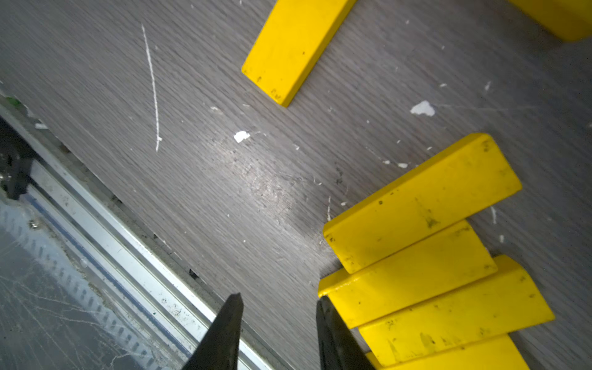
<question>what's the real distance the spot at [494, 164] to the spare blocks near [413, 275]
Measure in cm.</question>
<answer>around 6.3 cm</answer>
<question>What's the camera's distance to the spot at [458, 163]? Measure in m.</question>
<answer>around 0.096 m</answer>
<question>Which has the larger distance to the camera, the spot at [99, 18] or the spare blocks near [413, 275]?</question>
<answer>the spot at [99, 18]</answer>
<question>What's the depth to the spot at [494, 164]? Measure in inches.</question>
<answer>around 3.7 in</answer>
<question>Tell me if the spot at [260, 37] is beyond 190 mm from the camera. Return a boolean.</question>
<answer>false</answer>
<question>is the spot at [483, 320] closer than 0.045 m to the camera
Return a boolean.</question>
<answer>false</answer>
